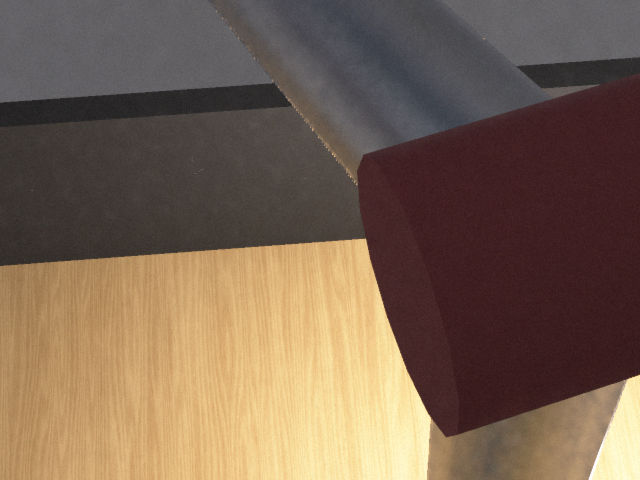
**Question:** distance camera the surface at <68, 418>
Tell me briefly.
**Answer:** From where the picture was taken, the surface at <68, 418> is about 1.026m away.

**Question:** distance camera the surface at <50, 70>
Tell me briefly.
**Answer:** From where the picture was taken, the surface at <50, 70> is about 2.202m away.

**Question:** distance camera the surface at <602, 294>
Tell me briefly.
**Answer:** From where the picture was taken, the surface at <602, 294> is about 0.298m away.

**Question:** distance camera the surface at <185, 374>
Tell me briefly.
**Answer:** From where the picture was taken, the surface at <185, 374> is about 1.041m away.

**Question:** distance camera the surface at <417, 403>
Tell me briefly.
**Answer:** From where the picture was taken, the surface at <417, 403> is about 1.030m away.

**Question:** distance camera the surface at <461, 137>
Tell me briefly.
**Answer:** From where the picture was taken, the surface at <461, 137> is about 0.319m away.

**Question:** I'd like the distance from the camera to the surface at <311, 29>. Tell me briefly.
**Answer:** The surface at <311, 29> has a depth from the camera of 0.397m.

